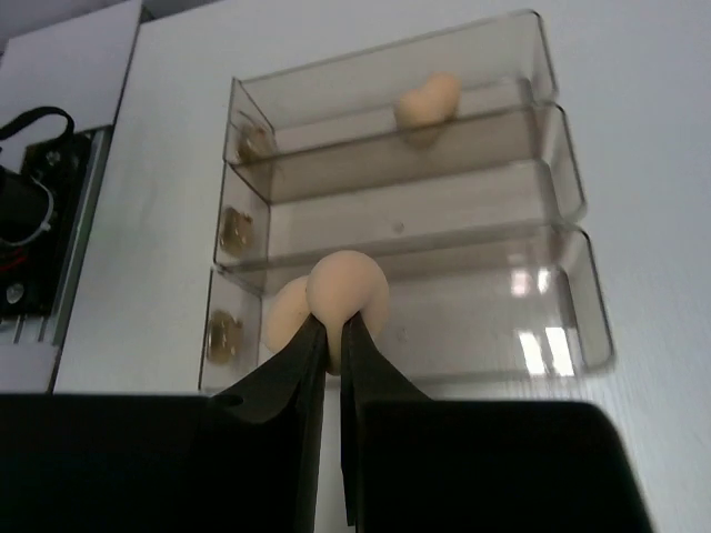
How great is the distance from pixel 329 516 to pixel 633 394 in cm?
19.8

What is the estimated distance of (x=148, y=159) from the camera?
1.432 ft

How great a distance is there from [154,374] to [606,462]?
1.215 ft

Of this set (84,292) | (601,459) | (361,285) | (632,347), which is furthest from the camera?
(84,292)

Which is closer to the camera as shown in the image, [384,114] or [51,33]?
[384,114]

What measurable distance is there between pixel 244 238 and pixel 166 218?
0.400ft

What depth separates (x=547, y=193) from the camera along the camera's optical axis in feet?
0.99

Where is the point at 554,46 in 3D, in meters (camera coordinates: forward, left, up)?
(0.343, -0.159, 0.181)

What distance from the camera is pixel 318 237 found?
34.6cm

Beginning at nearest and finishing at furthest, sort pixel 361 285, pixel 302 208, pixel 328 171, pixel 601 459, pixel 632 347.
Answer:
pixel 601 459
pixel 361 285
pixel 632 347
pixel 328 171
pixel 302 208

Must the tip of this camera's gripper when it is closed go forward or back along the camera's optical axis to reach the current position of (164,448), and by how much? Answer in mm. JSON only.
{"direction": "back", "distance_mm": 115}

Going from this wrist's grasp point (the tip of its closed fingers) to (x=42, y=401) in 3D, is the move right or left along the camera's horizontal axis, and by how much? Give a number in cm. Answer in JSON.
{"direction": "left", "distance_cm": 1.8}

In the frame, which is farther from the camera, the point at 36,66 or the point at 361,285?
the point at 36,66

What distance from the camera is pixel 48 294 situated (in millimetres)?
399

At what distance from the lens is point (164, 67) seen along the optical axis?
1.575 ft

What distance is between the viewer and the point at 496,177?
318mm

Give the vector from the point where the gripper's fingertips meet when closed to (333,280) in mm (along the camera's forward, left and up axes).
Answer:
(-16, 0, 14)

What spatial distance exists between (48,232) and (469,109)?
1.339 feet

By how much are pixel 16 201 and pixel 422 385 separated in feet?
1.28

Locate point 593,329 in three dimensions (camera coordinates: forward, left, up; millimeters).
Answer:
(238, -131, -31)

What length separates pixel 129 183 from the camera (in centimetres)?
43.3

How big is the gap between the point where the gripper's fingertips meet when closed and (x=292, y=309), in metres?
0.02

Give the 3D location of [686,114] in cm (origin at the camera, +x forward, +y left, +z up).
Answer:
(29.3, -22.5, 10.8)

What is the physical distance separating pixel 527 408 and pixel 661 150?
334 mm

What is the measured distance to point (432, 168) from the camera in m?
0.32

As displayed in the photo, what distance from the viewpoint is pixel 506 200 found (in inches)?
12.18

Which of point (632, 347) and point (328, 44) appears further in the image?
point (328, 44)
